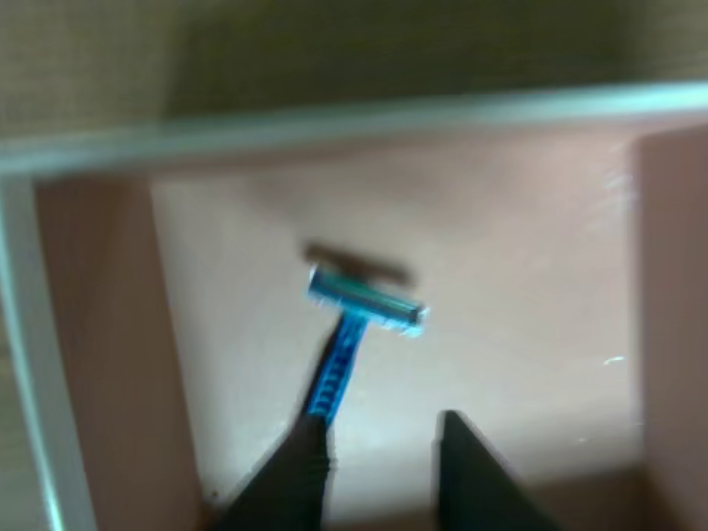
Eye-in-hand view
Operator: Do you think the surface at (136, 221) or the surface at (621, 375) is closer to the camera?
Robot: For the surface at (136, 221) versus the surface at (621, 375), closer to the camera is the surface at (136, 221).
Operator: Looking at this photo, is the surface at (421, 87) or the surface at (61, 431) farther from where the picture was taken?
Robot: Looking at the surface at (421, 87) and the surface at (61, 431), the one further back is the surface at (421, 87).
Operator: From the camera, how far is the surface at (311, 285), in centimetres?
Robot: The surface at (311, 285) appears at a camera distance of 17.9 cm.
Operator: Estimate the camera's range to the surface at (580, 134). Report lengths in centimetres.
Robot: The depth of the surface at (580, 134) is 18.5 cm.
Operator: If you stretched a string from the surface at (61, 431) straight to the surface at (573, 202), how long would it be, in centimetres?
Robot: The real-world distance between the surface at (61, 431) and the surface at (573, 202) is approximately 18.3 cm.
